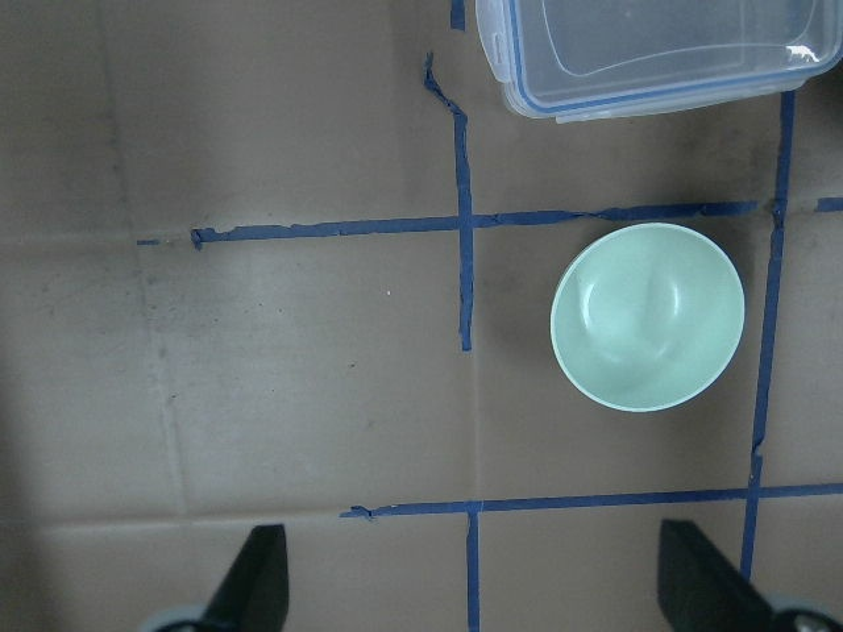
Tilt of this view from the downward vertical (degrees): 13
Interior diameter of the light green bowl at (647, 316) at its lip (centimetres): 12.5
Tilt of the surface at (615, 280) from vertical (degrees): 85
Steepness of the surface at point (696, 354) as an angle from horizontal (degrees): 67
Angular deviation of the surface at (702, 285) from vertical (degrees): 26
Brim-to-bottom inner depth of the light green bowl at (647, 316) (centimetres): 4.9
